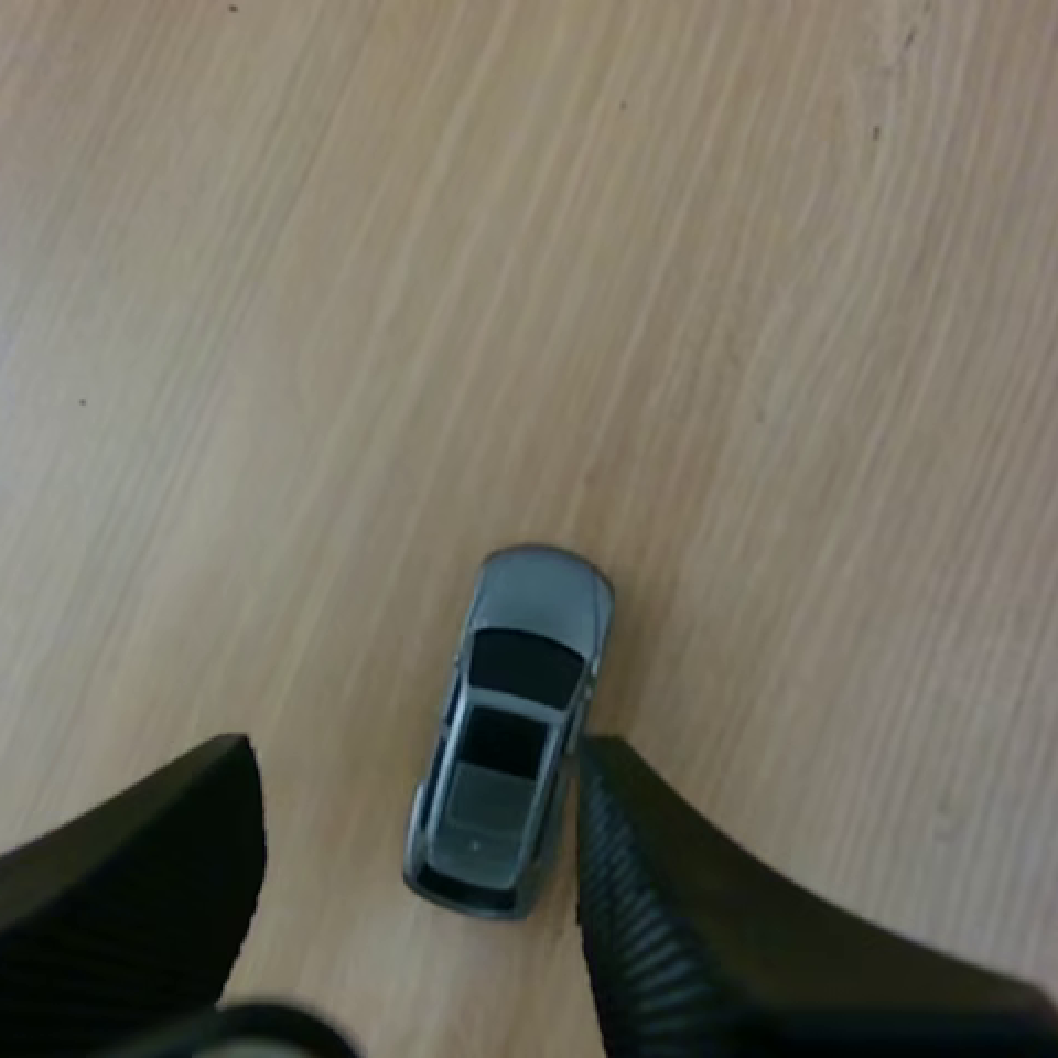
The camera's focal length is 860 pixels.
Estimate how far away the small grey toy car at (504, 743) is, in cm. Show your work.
Actual size ~ 6.5 cm
Opposite edges: (463, 910), (553, 549)
Size in pixels = sqrt((553 - 463)**2 + (910 - 549)**2) = 372 px
Distance = focal length * actual size / size in pixels = 860 * 6.5 / 372 = 15.0 cm
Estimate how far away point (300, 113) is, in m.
0.194
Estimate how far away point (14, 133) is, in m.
0.201
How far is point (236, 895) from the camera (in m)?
0.121
